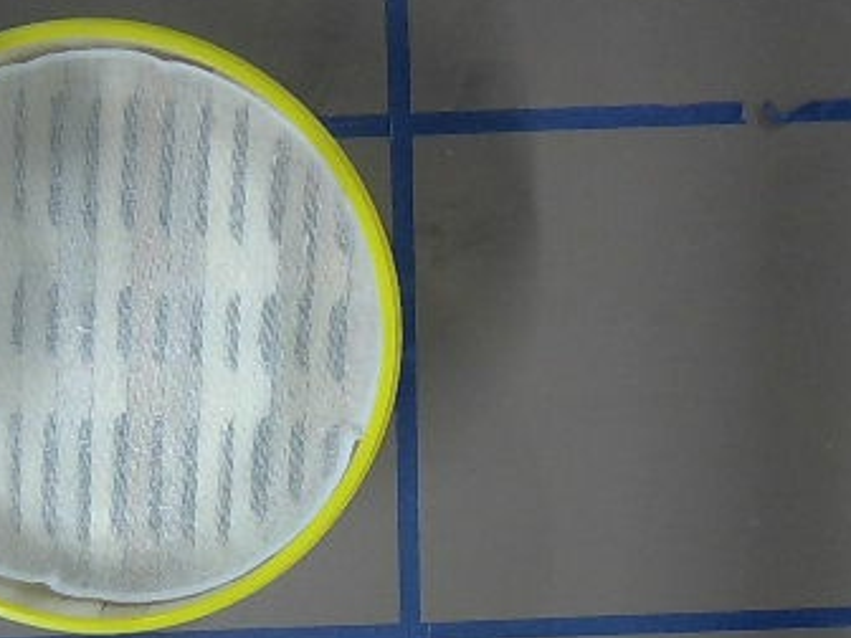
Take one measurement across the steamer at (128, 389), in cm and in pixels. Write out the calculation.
Physical size ≈ 21.8 cm
Edges: (0, 32), (209, 614)
Size in pixels = sqrt((209 - 0)^2 + (614 - 32)^2) = 618 px
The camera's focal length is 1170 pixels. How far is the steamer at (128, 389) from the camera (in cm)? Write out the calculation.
Distance from the camera = focal length * physical size / size in pixels = 1170 * 21.8 / 618 = 41.3 cm
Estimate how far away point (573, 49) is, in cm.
52.0
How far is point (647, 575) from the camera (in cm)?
56.3
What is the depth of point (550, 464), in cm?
55.3
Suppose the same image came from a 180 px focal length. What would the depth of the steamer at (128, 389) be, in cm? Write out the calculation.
Distance from the camera = focal length * physical size / size in pixels = 180 * 21.8 / 618 = 6.3 cm
